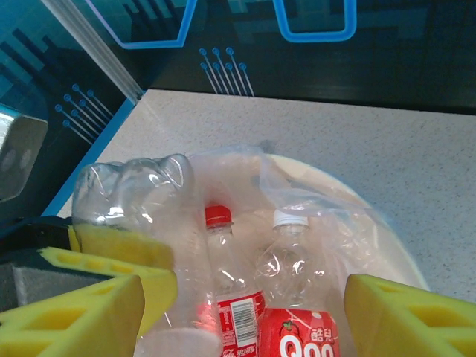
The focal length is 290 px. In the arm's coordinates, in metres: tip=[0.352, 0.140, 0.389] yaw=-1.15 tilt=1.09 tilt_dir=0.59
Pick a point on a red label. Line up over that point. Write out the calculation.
Red label: pixel (293, 332)
Where the gripper would land: (305, 338)
Error right in the image ≈ -0.007 m
Error up in the image ≈ 0.003 m
Image right, in the arm's axes = (cos(yaw), sin(yaw)) = (cos(-1.15), sin(-1.15)) = (0.408, -0.913)
Image up, in the arm's axes = (-sin(yaw), cos(yaw)) = (0.913, 0.408)
Move = error right · image right + error up · image up = -0.007 · (0.408, -0.913) + 0.003 · (0.913, 0.408) = (0.000, 0.008) m
Goal = tip + move = (0.352, 0.140) + (0.000, 0.008) = (0.352, 0.148) m
Distance to move = √(0.000² + 0.008²) = 0.008 m
Lined up to begin with (within 0.02 m)? 0.008 < 0.02, so yes
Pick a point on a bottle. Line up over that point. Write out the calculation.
Bottle: pixel (240, 300)
Where the gripper would land: (305, 338)
Error right in the image ≈ -0.051 m
Error up in the image ≈ 0.031 m
Image right, in the arm's axes = (cos(yaw), sin(yaw)) = (cos(-1.15), sin(-1.15)) = (0.408, -0.913)
Image up, in the arm's axes = (-sin(yaw), cos(yaw)) = (0.913, 0.408)
Move = error right · image right + error up · image up = -0.051 · (0.408, -0.913) + 0.031 · (0.913, 0.408) = (0.007, 0.059) m
Goal = tip + move = (0.352, 0.140) + (0.007, 0.059) = (0.359, 0.199) m
Distance to move = √(0.007² + 0.059²) = 0.059 m
Lined up to begin with (within 0.02 m)? 0.059 ≥ 0.02, so no
